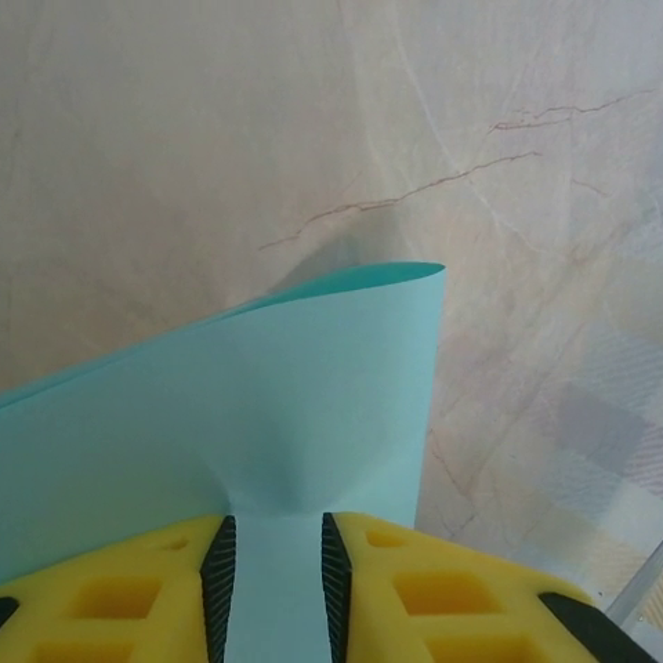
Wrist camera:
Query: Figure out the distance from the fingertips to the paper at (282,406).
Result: 24 millimeters.
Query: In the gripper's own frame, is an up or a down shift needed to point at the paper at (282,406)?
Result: Up.
